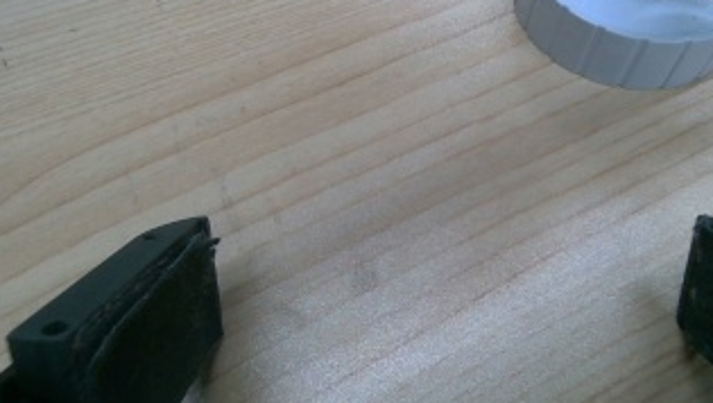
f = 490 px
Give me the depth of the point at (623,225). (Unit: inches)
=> 4.0in
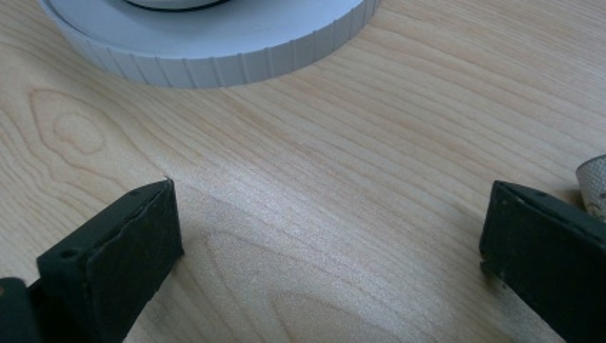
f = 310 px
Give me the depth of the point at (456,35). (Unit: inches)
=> 5.4in
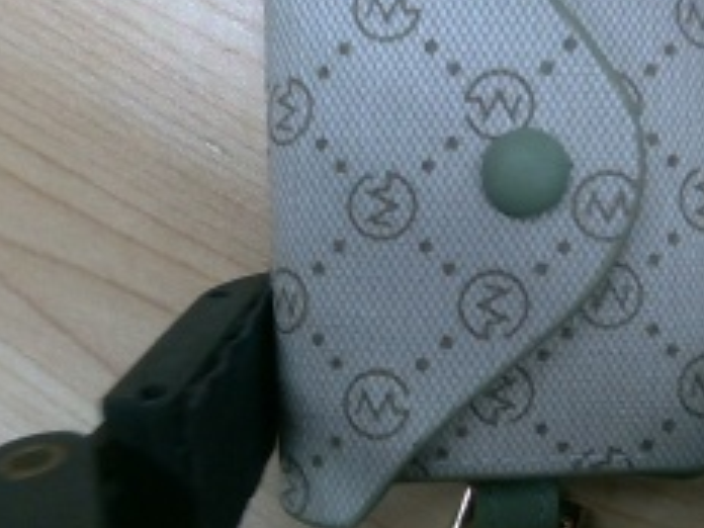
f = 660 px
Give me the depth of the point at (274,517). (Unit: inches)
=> 4.3in
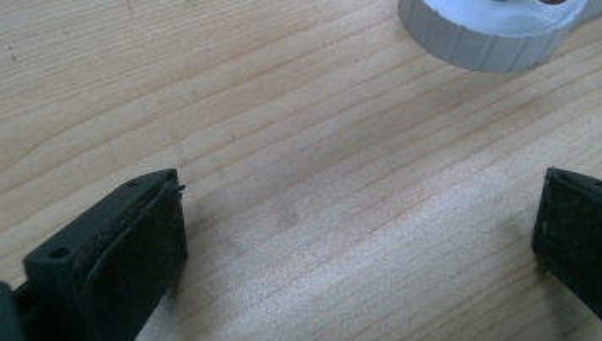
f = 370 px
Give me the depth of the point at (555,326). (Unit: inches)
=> 3.3in
